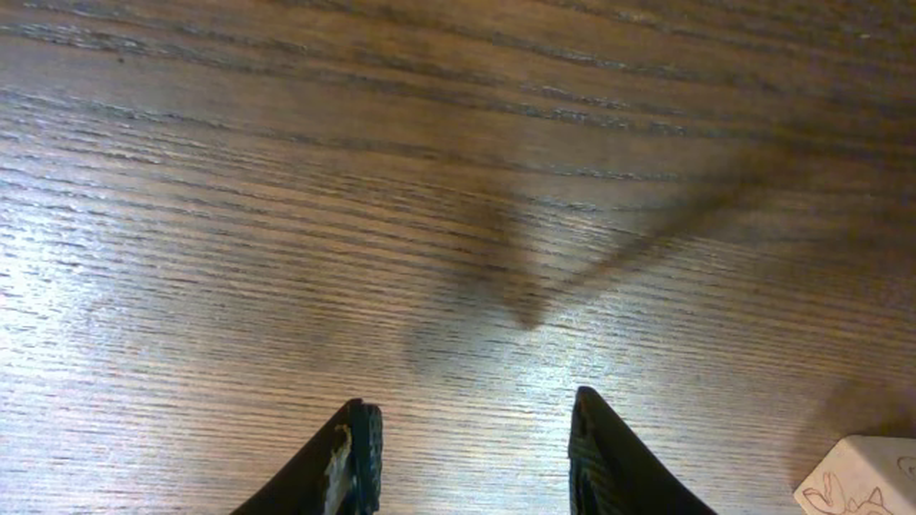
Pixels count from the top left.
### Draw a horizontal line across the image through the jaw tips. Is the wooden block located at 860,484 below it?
yes

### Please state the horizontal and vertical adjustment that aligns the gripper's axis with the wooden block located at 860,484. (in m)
right by 0.117m, then down by 0.046m

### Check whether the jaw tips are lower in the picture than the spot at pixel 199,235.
yes

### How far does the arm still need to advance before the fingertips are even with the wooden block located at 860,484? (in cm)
2.1cm

